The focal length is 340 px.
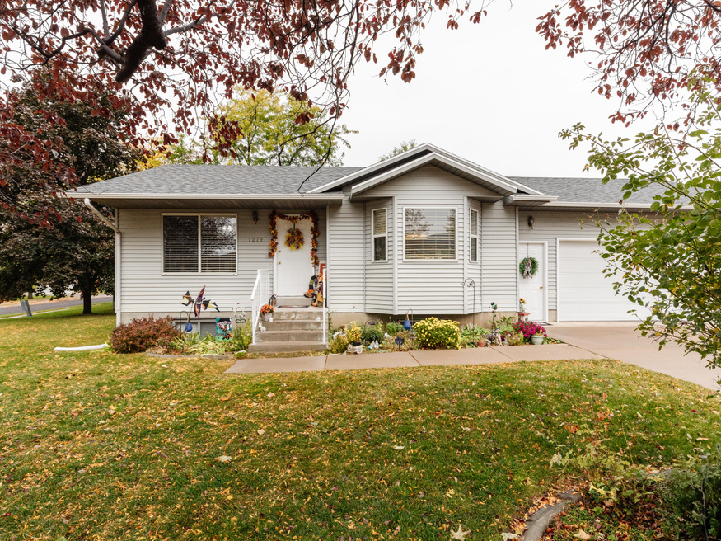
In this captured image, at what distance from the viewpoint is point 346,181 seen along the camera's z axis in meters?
8.48

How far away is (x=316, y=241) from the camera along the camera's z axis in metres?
9.43

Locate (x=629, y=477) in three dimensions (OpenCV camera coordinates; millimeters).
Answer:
(2275, 1753, 2893)

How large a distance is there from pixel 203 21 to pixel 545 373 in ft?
23.0

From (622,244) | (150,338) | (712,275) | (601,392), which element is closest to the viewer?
(712,275)

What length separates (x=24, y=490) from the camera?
2.79 meters

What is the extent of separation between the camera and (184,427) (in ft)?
12.6

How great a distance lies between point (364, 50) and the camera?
11.7 ft

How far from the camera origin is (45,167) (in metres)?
3.97

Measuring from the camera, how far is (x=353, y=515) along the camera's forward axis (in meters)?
2.55

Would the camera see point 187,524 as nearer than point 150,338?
Yes

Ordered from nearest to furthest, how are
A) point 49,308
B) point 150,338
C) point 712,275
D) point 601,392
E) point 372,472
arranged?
point 712,275 → point 372,472 → point 601,392 → point 150,338 → point 49,308

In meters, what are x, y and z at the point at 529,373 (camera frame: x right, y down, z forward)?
(2.69, 1.65, 5.42)

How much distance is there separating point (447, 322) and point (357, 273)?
283 cm

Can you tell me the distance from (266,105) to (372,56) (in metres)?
19.9

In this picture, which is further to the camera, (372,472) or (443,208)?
(443,208)

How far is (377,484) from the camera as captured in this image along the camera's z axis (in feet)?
9.50

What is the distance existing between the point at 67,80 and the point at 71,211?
36.9 feet

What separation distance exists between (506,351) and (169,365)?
661 centimetres

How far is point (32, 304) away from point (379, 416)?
32307 mm

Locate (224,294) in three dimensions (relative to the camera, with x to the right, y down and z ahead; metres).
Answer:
(-3.80, 0.68, 9.24)

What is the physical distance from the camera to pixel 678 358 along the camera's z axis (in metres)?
6.37

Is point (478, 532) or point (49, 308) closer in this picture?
point (478, 532)
